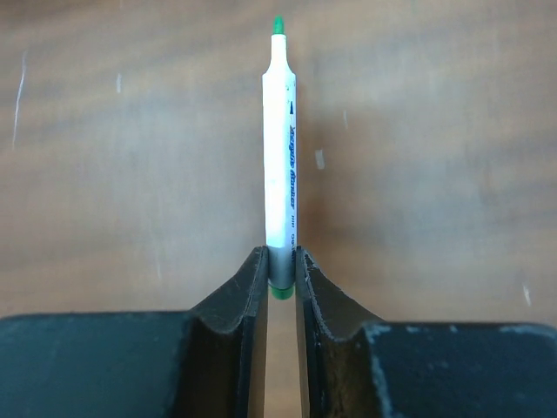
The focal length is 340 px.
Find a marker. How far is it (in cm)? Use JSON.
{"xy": [279, 80], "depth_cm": 12.6}
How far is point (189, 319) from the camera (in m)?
0.04
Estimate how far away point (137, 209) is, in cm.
18.2
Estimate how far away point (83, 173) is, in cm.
18.1
